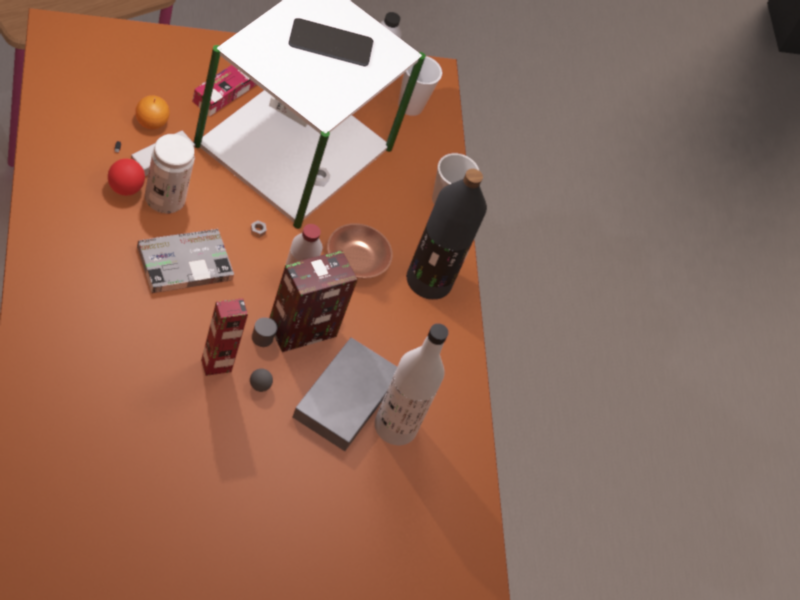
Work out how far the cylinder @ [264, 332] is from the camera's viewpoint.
Depth: 2.88 m.
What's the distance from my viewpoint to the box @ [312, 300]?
Depth: 2.80 m.
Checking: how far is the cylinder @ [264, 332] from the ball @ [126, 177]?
Just about 0.38 m.
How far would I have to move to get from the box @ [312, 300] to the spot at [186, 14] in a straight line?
Estimated: 1.99 m.
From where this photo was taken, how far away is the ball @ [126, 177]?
Maybe 2.97 m.
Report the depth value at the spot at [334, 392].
The spot at [334, 392] sits about 2.85 m away.
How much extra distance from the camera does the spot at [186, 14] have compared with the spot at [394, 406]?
Something like 1.80 m.
